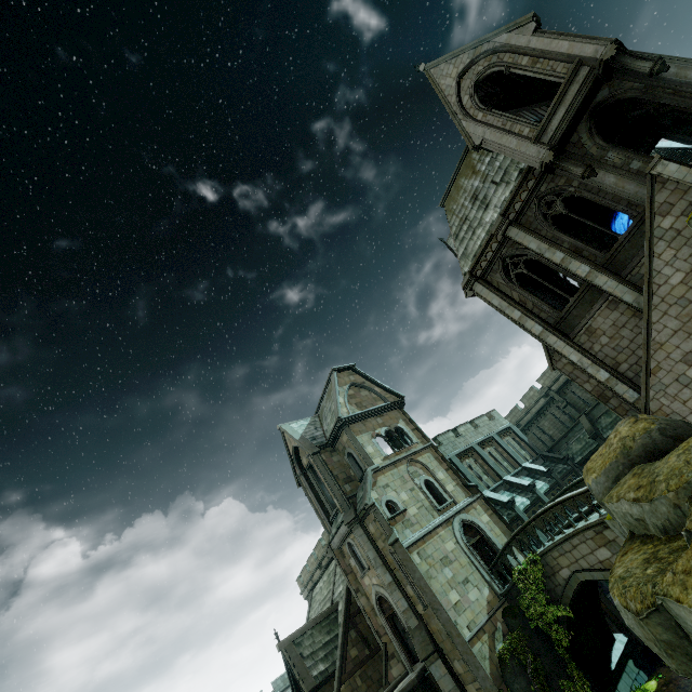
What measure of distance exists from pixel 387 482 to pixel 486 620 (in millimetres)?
8045

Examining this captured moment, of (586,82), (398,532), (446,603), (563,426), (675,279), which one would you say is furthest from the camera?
(563,426)

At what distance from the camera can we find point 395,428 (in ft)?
84.8

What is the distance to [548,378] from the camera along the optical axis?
35.3 m

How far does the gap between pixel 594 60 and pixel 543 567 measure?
21709mm

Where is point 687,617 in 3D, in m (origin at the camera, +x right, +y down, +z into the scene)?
(4.09, 3.26, 4.14)

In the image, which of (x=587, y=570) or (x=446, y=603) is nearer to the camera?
(x=587, y=570)

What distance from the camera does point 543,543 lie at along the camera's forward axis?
53.4 ft

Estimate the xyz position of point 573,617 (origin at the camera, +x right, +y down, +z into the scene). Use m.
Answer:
(9.74, 11.64, 14.81)

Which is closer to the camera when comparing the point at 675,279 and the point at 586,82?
the point at 675,279

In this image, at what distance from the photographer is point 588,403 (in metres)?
33.2

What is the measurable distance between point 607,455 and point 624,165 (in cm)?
1286

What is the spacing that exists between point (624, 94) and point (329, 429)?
23969 mm

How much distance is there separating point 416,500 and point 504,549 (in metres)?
5.31

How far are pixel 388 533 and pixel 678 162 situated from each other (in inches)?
788

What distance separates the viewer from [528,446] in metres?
32.8

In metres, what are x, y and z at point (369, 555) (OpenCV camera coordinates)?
(1.36, 12.22, 20.20)

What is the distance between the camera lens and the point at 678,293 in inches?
464

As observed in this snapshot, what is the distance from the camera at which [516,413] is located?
38531 millimetres

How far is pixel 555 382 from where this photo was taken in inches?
1371

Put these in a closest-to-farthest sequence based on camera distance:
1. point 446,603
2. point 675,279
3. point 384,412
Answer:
point 675,279 < point 446,603 < point 384,412

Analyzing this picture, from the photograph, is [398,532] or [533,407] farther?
[533,407]

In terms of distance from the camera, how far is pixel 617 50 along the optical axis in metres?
13.2
